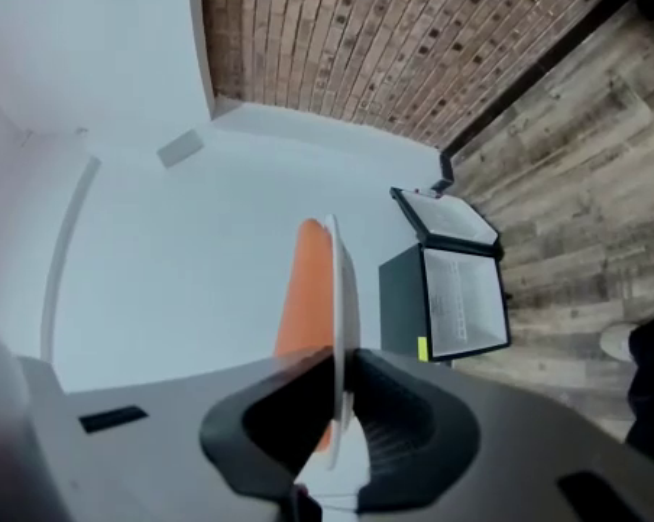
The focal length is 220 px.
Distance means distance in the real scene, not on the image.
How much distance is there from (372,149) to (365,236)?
0.454 m

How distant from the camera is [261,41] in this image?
0.591 meters

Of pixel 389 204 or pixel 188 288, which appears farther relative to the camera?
pixel 389 204

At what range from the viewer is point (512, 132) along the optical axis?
698 mm

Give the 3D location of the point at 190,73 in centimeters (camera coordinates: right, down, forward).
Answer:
(-54.7, -69.4, 59.3)

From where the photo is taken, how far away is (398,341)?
785mm

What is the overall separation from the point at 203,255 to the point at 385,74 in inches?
42.85

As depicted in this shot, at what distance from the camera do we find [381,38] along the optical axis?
549 mm

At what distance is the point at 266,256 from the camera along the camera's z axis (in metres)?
0.930

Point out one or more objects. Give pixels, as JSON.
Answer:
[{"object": "carrot", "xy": [306, 292]}, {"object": "plate", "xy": [336, 287]}]

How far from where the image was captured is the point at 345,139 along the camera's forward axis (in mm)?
985

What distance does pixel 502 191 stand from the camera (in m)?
0.789

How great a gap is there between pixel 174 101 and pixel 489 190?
153.0 centimetres

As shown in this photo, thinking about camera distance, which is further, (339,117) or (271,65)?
(339,117)

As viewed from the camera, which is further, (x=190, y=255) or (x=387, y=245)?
(x=387, y=245)

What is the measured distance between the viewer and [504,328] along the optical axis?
71.5cm

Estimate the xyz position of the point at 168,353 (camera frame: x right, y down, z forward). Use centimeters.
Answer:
(-64.0, 38.3, 77.0)

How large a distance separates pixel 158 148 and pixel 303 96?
27.73 inches
